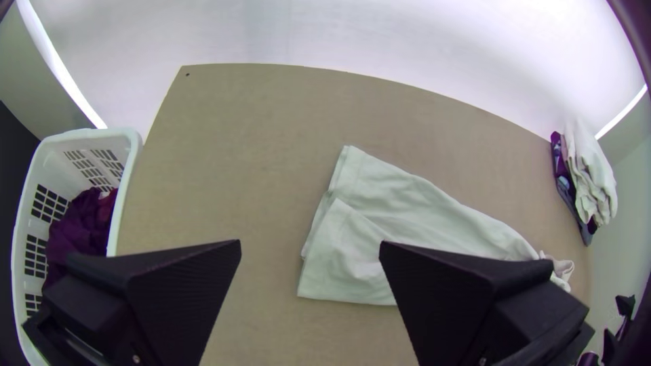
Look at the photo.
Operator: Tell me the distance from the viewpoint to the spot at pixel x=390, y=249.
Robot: Roughly 9.5cm.
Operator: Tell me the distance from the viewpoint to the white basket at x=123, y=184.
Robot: Roughly 25.4cm.
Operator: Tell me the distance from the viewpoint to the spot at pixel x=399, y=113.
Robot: Roughly 33.2cm.
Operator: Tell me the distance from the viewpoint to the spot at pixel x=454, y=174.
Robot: Roughly 30.3cm.
